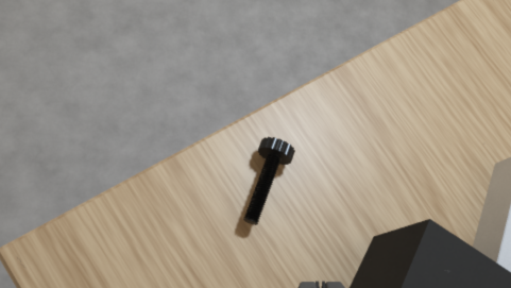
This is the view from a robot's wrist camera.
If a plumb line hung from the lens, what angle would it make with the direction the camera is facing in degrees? 23°
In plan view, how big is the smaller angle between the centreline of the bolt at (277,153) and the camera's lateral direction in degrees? 70°
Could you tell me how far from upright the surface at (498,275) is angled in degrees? 90°
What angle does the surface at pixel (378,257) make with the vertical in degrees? 0°
